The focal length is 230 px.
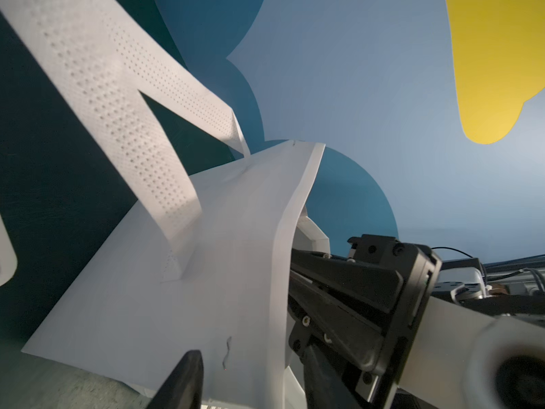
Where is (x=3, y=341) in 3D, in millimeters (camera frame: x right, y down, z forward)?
(-273, 128, 203)

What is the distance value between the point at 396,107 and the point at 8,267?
610 mm

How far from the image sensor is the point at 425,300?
134 mm

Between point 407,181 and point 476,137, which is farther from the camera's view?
point 407,181

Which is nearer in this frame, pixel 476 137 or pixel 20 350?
pixel 20 350

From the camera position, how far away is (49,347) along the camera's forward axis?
0.19m

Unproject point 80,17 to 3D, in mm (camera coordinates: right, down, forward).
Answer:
(-56, -51, 65)

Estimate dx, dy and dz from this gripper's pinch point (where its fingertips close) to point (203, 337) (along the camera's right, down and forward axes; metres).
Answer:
(-0.027, 0.005, 0.015)

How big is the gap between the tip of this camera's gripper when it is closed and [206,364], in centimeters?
2.7

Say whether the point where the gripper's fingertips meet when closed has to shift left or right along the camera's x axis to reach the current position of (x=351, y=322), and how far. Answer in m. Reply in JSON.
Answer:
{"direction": "right", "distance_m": 0.048}

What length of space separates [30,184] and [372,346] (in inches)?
14.91

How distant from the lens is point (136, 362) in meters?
0.12

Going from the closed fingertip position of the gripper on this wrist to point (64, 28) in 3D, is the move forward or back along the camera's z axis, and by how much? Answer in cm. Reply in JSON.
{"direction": "back", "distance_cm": 2.9}

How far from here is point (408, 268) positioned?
0.13 metres

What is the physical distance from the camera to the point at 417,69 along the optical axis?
0.46m

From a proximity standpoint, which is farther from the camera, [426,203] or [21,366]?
[426,203]

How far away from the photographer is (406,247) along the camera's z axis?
14.0 centimetres

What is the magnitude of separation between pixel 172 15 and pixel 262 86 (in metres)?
0.25

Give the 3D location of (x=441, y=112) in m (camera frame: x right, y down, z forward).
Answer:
(0.325, -0.165, 0.481)

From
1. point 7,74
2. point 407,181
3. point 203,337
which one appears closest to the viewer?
point 203,337

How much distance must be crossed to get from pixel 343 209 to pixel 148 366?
0.60 meters

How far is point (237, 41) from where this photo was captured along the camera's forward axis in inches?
20.32

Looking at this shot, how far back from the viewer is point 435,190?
55.8cm

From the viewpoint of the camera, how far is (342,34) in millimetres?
462

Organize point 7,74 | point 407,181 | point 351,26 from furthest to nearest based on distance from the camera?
1. point 407,181
2. point 351,26
3. point 7,74

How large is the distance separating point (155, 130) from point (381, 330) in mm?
140

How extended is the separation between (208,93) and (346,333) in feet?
0.54
